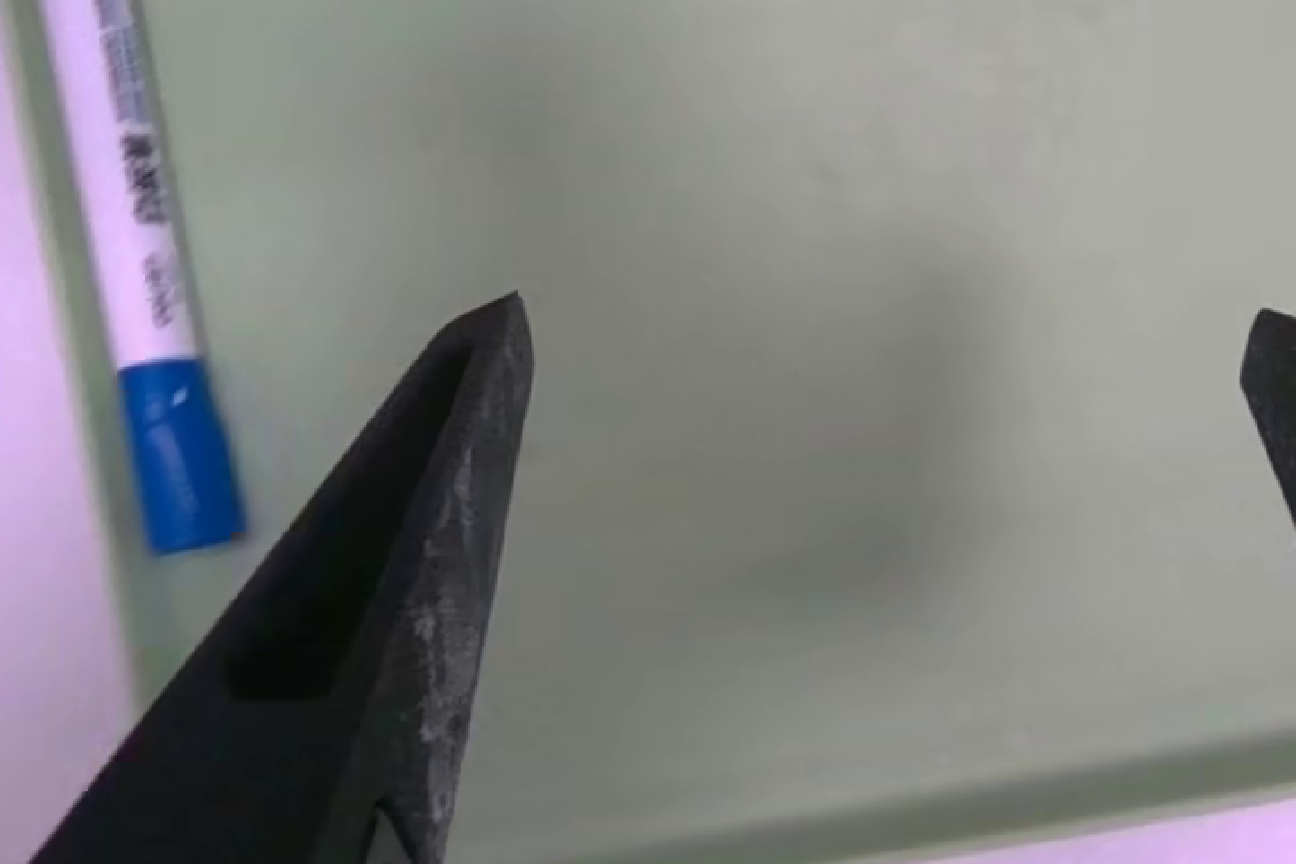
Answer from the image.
| camera range to the blue cap near (187, 488) | 227 mm |
| the blue cap near (187, 488) width (real) | 18 mm |
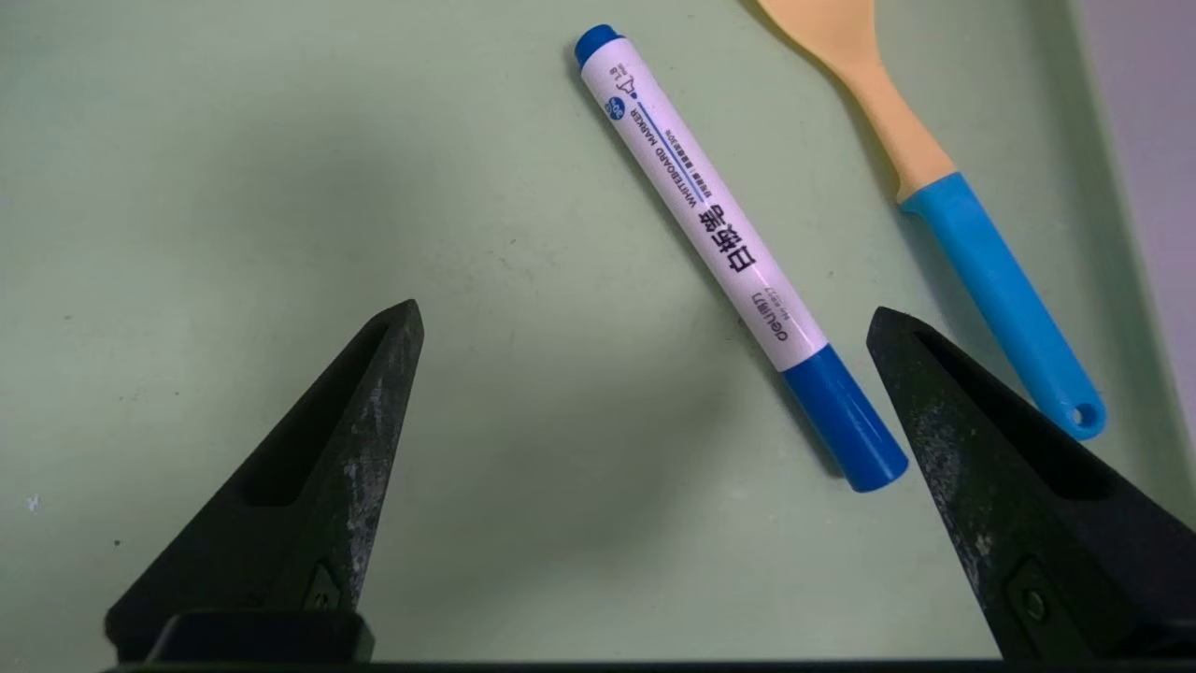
| camera range to the blue cap near (848, 426) | 155 mm |
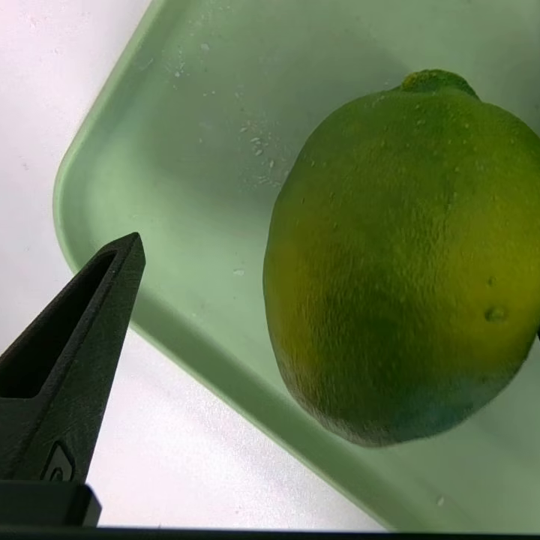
| camera range to the green fruit | 71 mm |
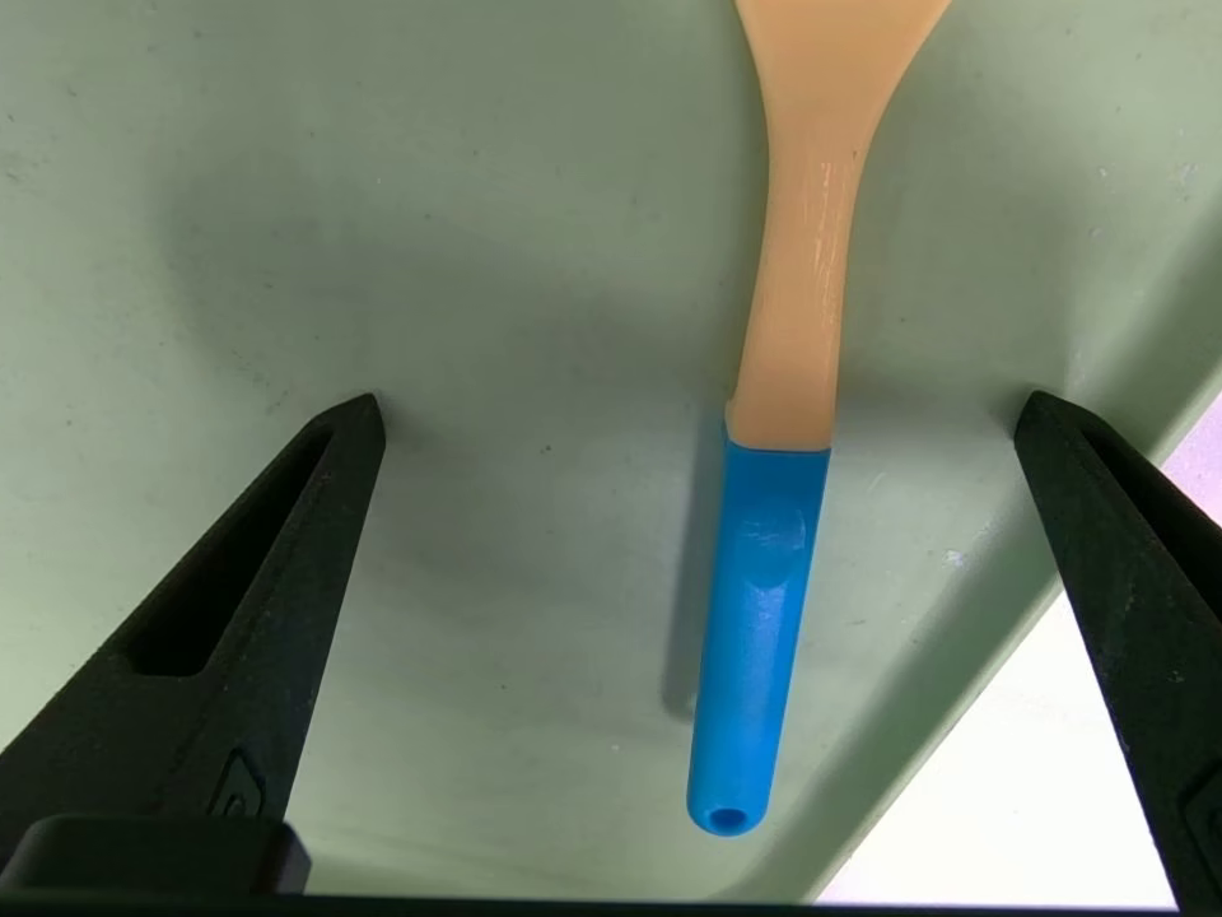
| camera range to the blue handle | 112 mm |
